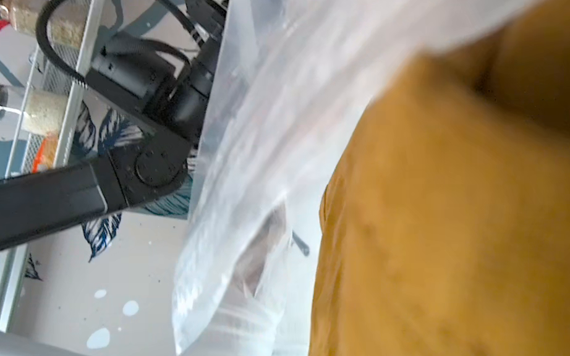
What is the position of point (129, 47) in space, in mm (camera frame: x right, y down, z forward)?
(-146, -121, 473)

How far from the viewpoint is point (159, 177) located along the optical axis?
466 millimetres

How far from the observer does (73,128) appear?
2.496ft

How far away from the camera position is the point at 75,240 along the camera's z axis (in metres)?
0.792

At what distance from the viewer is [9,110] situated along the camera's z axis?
700mm

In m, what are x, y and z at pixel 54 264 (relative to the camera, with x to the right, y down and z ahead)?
(-0.355, 0.132, 0.781)

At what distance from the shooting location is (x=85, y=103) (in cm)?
81.7

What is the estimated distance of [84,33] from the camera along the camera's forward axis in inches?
28.57

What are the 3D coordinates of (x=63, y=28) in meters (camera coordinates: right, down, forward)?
(-0.308, -0.202, 0.718)

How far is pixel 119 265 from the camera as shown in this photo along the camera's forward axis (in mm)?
802

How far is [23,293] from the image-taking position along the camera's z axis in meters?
0.768

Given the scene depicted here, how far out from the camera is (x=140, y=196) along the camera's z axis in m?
0.464

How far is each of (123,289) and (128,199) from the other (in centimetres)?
39.0
